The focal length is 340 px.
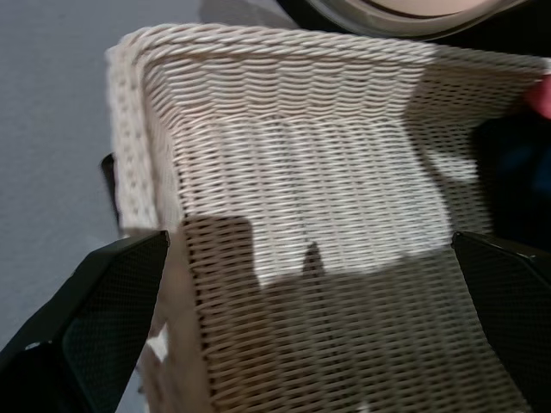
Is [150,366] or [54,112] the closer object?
[150,366]

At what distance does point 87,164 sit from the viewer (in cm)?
54.7

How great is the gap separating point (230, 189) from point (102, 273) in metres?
0.156

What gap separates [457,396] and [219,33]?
286 millimetres

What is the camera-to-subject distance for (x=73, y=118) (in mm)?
560

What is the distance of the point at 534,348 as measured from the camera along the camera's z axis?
75 millimetres

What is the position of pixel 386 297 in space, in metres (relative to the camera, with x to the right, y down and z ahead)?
(0.082, 0.063, 0.242)

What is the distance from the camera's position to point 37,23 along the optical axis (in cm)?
58.7

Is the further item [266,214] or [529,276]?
[266,214]

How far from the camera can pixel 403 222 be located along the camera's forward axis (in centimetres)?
26.2

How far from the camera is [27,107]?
1.818 feet

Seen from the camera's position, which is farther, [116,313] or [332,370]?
[332,370]

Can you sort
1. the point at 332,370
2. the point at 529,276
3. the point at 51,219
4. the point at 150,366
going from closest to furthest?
the point at 529,276 < the point at 150,366 < the point at 332,370 < the point at 51,219

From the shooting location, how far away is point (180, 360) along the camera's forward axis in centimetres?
16.3

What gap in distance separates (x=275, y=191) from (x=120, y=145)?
10.6cm

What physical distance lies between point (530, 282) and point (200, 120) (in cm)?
21.2

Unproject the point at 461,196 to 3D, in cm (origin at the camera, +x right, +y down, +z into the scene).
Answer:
(15.9, -1.1, 28.4)

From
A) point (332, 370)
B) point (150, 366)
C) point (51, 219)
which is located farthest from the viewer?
point (51, 219)

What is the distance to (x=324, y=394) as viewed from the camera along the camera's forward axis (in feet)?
0.694

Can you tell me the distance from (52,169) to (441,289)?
57.2 centimetres

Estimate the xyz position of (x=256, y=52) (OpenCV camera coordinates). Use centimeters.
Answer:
(-1.0, -9.5, 20.4)

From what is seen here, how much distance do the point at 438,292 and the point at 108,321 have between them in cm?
24.5

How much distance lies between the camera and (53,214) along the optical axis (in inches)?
20.63
